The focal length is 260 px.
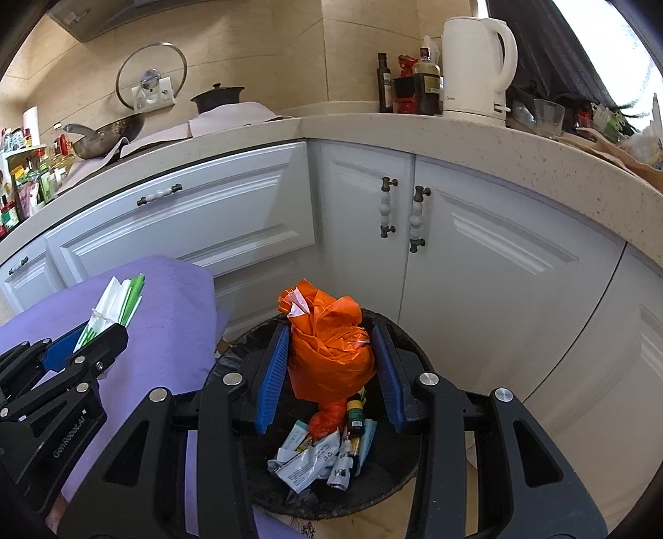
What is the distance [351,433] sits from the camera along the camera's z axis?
28.0 centimetres

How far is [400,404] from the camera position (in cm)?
6.9

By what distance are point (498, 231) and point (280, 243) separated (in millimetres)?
581

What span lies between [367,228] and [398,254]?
10.7 centimetres

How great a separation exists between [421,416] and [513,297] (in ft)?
1.059

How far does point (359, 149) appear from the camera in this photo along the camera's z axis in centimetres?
49.0

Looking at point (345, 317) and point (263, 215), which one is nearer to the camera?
point (345, 317)

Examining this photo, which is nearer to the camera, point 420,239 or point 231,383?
point 231,383

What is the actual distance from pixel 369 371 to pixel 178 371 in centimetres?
19.7

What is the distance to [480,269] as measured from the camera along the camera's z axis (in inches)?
13.18

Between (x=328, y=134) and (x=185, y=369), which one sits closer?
(x=185, y=369)

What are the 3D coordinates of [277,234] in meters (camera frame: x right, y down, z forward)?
(-0.156, -0.096, 0.713)

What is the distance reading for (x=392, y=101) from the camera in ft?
2.405

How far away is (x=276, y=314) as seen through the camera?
919mm

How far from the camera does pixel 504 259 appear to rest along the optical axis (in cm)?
29.2

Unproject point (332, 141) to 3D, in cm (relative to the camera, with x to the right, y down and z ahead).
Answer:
(0.1, -30.3, 56.1)

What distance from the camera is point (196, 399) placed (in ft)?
0.229

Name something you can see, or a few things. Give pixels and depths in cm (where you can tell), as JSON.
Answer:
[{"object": "open black trash bin", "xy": [385, 494]}, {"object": "small bottle", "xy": [354, 415], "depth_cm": 29.5}, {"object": "crumpled orange plastic bag", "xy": [330, 353], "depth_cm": 10.1}]
